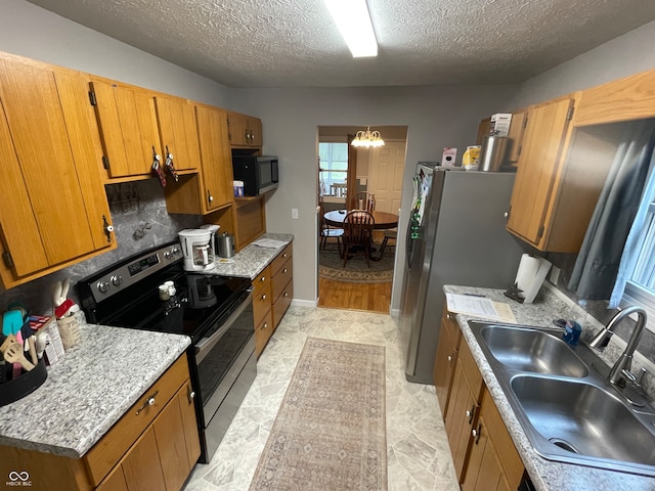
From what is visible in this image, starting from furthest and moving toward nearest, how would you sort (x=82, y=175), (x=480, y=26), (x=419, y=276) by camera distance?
(x=419, y=276) > (x=480, y=26) > (x=82, y=175)

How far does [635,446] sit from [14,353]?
2236 millimetres

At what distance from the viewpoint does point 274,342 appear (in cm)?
287

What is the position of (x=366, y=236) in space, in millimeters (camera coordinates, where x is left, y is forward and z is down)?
(-629, 4613, -139)

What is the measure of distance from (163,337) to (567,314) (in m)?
2.18

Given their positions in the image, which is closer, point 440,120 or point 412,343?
point 412,343

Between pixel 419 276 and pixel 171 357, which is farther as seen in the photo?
pixel 419 276

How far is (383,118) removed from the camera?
2.82 metres

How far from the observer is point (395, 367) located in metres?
2.56

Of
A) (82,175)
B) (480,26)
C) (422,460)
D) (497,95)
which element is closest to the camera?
(82,175)

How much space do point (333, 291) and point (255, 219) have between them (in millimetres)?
1524

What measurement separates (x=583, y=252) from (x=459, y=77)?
1.74 metres

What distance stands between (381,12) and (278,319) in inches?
104

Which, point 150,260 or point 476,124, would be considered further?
point 476,124

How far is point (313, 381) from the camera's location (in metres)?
2.39

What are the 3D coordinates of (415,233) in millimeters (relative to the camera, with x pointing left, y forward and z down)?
(-722, 2383, -97)

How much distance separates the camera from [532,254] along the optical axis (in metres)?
1.93

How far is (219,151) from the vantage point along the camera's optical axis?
2.21m

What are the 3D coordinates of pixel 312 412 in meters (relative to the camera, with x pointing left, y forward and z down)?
(0.11, 2.09, 1.21)

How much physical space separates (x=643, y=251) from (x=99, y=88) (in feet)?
8.23

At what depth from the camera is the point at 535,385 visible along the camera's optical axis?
128 centimetres

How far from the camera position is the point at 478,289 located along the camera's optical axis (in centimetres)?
199

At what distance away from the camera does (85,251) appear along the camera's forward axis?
1226 mm
